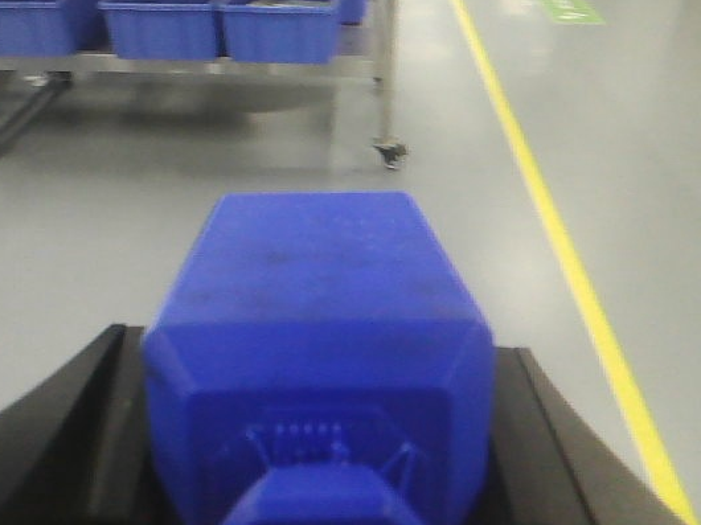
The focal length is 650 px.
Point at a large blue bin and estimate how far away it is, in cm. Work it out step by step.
Pixel: (318, 347)
Edge pixels: (148, 390), (491, 390)
Span in the image = 491 − 148 = 343 px
Real span ≈ 4.4 cm
Depth = focal length × real span ÷ span in the image = 650 × 4.4 ÷ 343 = 8.3 cm
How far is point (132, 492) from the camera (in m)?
0.082
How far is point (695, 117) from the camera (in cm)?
250.3
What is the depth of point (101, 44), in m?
2.133
